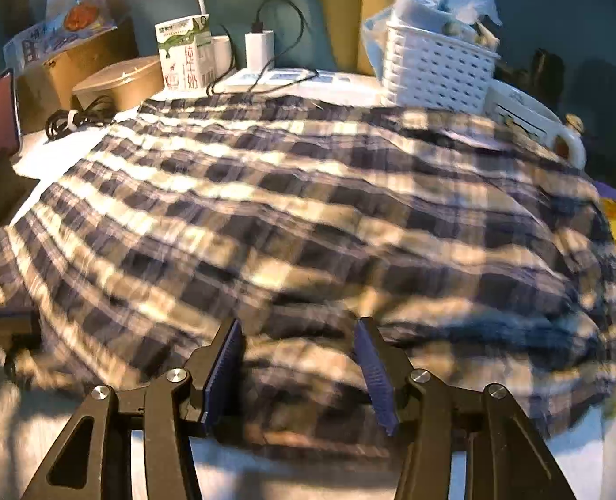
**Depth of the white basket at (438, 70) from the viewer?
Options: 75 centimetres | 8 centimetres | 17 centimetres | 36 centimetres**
17 centimetres

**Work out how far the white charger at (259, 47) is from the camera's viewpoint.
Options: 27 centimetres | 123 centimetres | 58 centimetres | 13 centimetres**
27 centimetres

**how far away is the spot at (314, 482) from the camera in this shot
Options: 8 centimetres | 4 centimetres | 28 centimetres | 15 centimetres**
8 centimetres

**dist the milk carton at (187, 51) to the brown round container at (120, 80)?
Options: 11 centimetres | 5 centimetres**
11 centimetres

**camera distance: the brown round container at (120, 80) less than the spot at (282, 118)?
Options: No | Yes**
No

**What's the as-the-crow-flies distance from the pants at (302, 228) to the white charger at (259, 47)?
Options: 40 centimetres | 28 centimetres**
28 centimetres

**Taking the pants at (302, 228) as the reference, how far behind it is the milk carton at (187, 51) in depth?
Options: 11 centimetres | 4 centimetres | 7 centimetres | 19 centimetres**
11 centimetres

